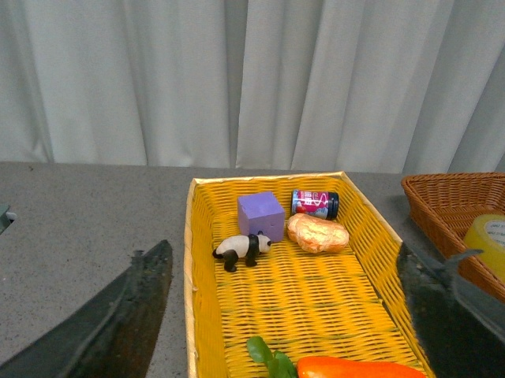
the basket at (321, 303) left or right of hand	right
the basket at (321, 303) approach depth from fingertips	20.2cm
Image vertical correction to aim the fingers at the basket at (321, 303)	down
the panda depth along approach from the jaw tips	25.9cm
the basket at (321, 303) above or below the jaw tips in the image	below
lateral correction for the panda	left
